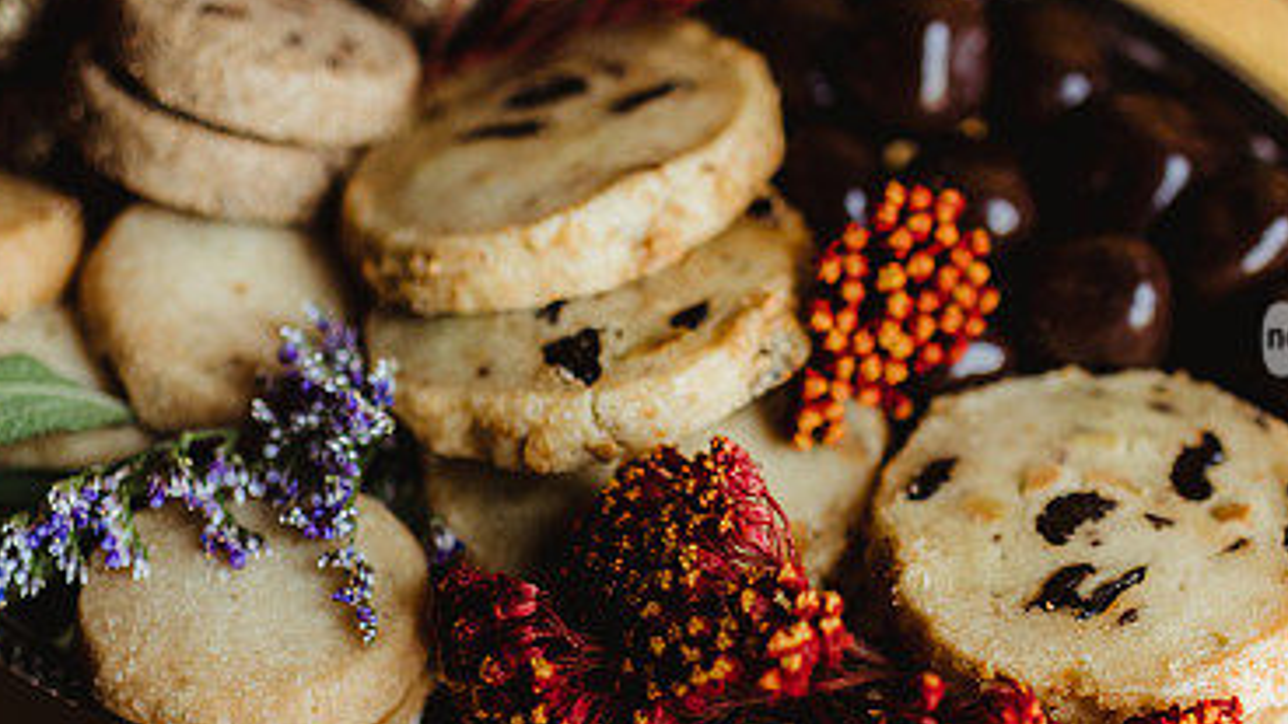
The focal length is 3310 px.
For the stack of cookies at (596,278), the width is 5.4 centimetres.
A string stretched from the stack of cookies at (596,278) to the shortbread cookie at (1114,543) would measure 7.2 centimetres.
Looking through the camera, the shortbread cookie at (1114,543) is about 38.3 centimetres away.
